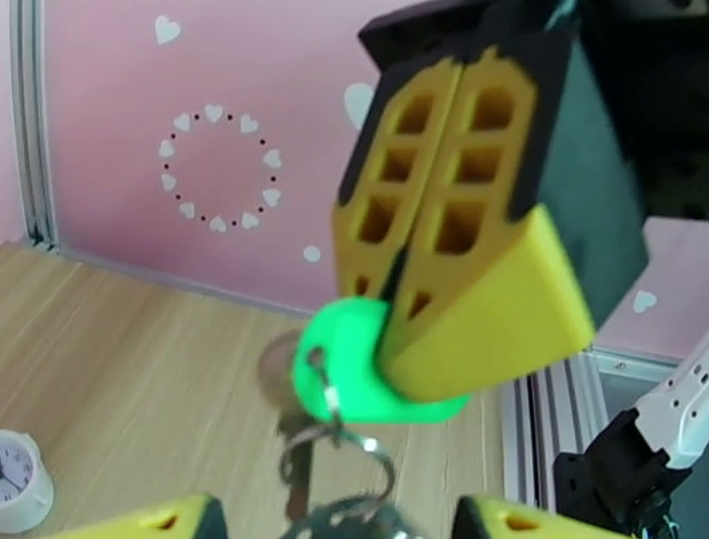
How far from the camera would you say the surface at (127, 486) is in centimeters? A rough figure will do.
44

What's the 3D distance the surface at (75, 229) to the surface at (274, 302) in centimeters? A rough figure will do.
33

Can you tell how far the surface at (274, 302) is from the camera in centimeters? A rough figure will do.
78

